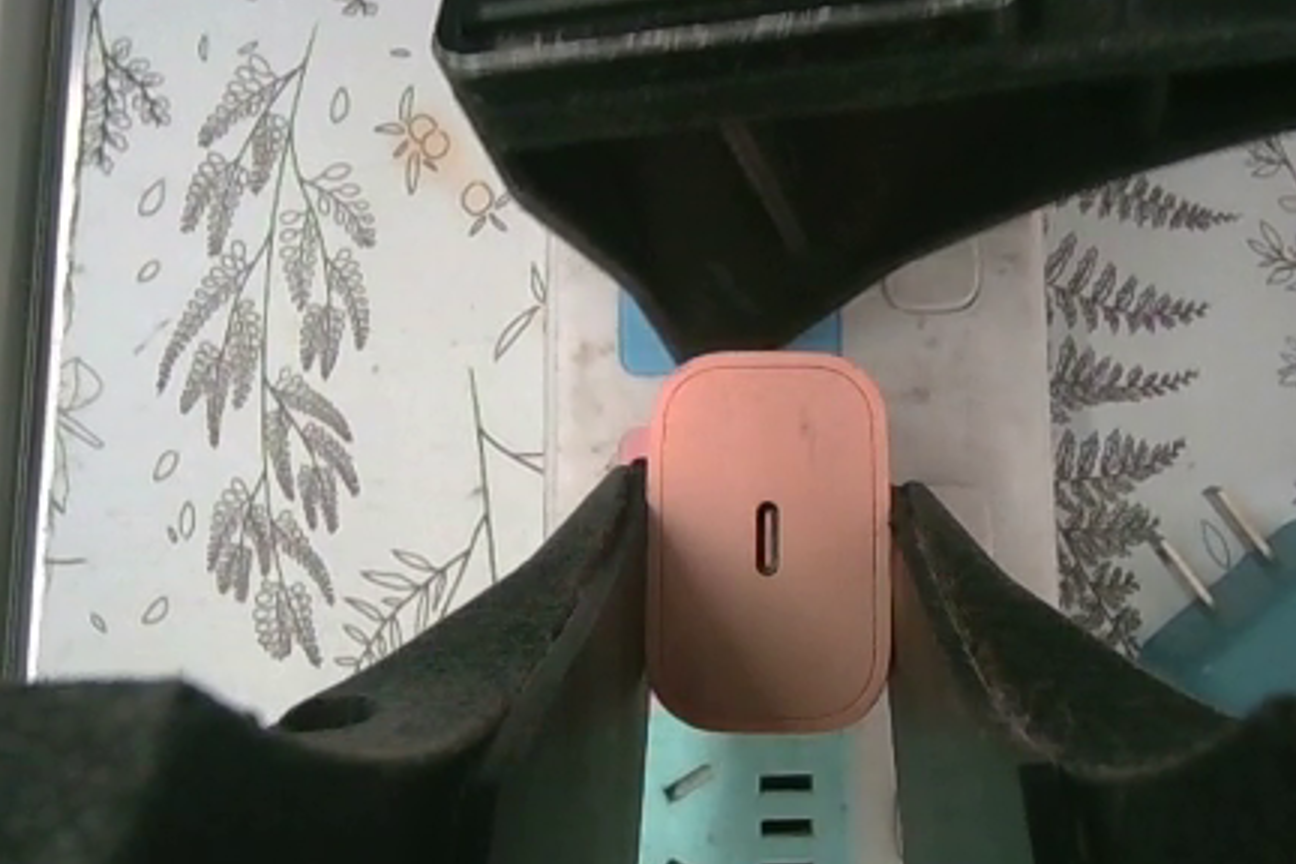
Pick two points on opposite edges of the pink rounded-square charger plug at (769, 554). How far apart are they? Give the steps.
Actual size: about 4.2 cm
Edges: (769, 355), (769, 733)
Size in the image = 733 - 355 = 378 px
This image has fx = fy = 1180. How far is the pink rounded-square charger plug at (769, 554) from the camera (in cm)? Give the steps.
Distance from the camera = focal length * actual size / size in the image = 1180 * 4.2 / 378 = 13.1 cm
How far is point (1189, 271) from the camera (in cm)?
21.7
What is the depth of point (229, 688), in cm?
20.0
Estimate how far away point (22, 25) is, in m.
0.215
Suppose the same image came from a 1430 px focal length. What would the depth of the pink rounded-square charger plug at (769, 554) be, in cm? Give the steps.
Distance from the camera = focal length * actual size / size in the image = 1430 * 4.2 / 378 = 15.9 cm
